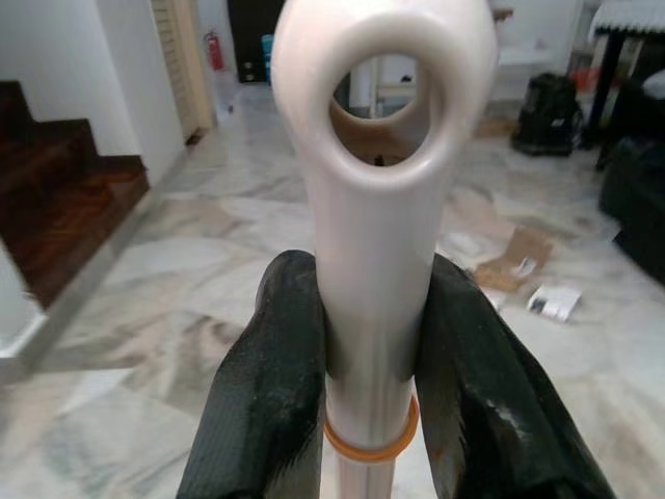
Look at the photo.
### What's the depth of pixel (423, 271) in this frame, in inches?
2.9

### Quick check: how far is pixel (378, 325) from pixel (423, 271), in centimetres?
1.2

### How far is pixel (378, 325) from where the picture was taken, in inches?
3.0

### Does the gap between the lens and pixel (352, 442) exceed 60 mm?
yes

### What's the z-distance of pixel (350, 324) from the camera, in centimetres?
7.6

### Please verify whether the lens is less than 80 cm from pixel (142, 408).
no

